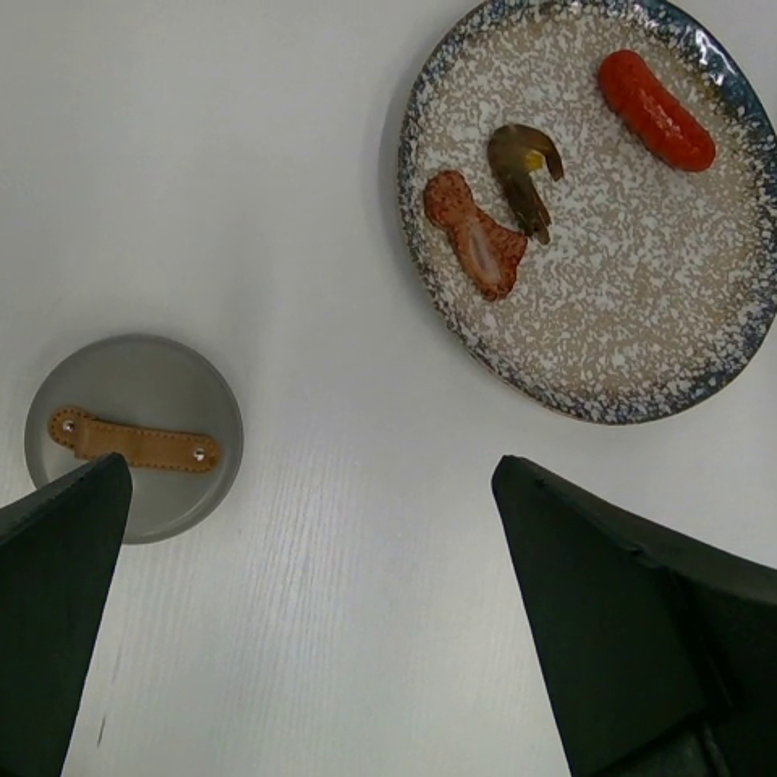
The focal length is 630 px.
Someone facing the camera is told to glance toward the red sausage. With 12 o'clock straight ahead, should they glance nearer 9 o'clock or 3 o'clock?
9 o'clock

Along the camera's left-right direction, which way would the red sausage have to move to get farther from the grey disc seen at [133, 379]: right or left?
right

Which of the red sausage or the grey disc survives longer if the picture is cropped upward from its bottom?
the red sausage

If the left and right halves of the photo were swapped, would the grey disc end up in the left half?
no

If you cut the photo in half but wanted to keep the plate seen at [633, 316], which half would you keep, left or right?
right

